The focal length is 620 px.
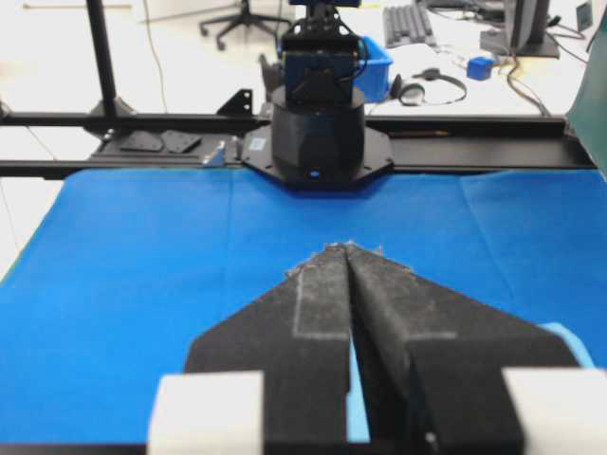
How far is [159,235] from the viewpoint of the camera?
689 mm

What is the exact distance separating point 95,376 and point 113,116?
536 millimetres

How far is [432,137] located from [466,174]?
0.113 m

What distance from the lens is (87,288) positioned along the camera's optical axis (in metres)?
0.611

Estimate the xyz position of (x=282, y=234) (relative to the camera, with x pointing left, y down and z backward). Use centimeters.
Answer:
(2.0, -0.2, -68.8)

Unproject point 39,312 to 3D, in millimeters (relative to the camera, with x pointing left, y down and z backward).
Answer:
(245, 72, -581)

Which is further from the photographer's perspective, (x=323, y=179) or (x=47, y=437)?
(x=323, y=179)

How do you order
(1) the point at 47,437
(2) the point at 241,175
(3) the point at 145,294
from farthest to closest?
(2) the point at 241,175 → (3) the point at 145,294 → (1) the point at 47,437

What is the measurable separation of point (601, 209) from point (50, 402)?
625 millimetres

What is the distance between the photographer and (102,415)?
1.550 feet

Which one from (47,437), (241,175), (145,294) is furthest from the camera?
(241,175)

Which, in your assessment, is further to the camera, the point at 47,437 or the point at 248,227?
the point at 248,227

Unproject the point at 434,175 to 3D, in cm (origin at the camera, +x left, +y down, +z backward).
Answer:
(-17.7, -7.9, -80.7)

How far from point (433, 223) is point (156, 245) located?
31.2cm

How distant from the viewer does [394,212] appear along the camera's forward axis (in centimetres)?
72.7

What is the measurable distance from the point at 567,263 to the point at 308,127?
1.064 feet

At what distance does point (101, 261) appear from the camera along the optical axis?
2.133ft

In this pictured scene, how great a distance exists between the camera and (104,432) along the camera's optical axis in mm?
458

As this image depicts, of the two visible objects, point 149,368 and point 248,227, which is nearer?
point 149,368

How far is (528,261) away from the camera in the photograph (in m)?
0.641

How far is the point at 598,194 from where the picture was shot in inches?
29.80

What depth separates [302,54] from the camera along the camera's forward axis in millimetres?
676

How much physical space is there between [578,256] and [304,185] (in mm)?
317
